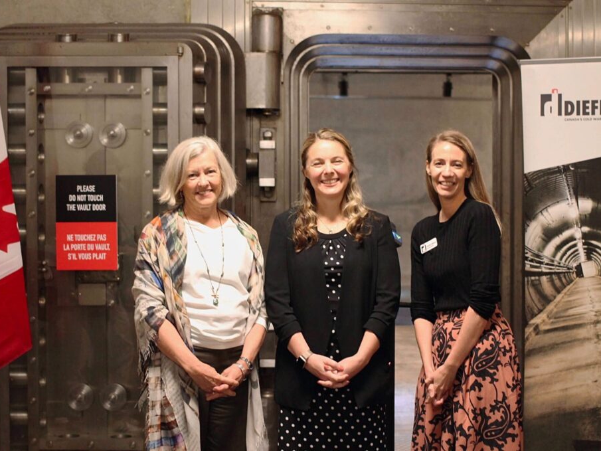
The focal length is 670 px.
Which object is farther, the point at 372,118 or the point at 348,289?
the point at 372,118

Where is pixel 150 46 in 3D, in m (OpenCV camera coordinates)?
(-0.60, -0.71, 2.66)

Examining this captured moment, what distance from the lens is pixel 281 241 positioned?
204 cm

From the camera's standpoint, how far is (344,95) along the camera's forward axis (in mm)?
7536

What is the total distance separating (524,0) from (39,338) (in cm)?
265

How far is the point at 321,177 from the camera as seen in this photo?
6.59ft

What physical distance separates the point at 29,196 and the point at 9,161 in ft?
0.60

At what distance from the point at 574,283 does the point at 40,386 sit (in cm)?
232

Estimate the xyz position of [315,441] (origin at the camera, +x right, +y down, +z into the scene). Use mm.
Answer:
(43, 638, 1975)

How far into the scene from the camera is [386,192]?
7.64 meters

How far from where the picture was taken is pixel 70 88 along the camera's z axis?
2691 mm

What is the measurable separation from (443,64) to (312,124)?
4340 mm

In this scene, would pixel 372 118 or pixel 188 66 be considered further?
pixel 372 118

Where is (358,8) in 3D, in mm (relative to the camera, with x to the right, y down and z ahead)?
(274, -1017, 3130)

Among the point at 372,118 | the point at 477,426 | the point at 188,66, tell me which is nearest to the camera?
the point at 477,426

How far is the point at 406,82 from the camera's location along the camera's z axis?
7.61 m

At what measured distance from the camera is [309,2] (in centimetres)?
313

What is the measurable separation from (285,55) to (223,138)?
57 centimetres

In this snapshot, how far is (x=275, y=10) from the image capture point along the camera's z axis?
3076mm

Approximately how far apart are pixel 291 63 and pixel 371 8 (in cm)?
45

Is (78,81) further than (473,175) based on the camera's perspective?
Yes

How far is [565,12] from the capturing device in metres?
3.14

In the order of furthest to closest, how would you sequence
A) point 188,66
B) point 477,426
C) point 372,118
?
point 372,118 > point 188,66 > point 477,426
